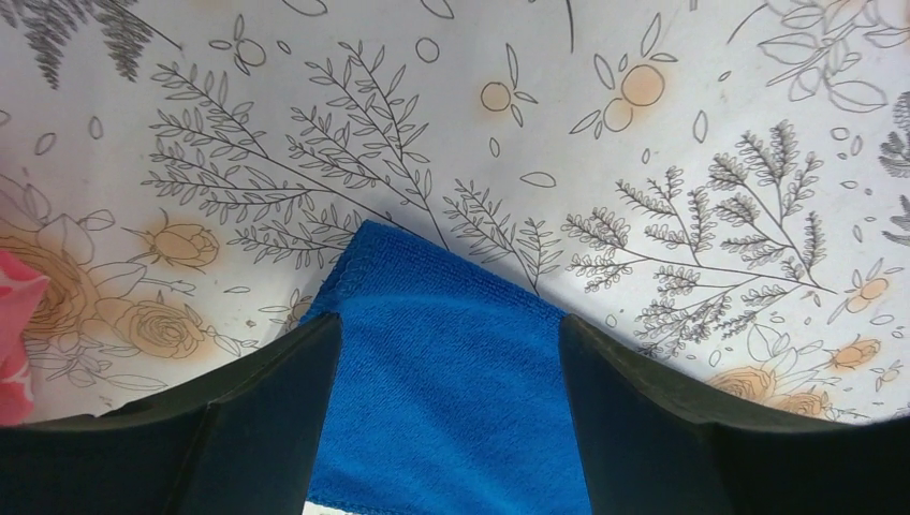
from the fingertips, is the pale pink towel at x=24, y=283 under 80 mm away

no

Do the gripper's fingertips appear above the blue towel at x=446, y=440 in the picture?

Yes.

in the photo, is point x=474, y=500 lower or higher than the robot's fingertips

In the photo, point x=474, y=500 appears lower than the robot's fingertips.

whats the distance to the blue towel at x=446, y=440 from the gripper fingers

From the end effector fingertips to the blue towel at x=446, y=440 it is 7.6 cm.

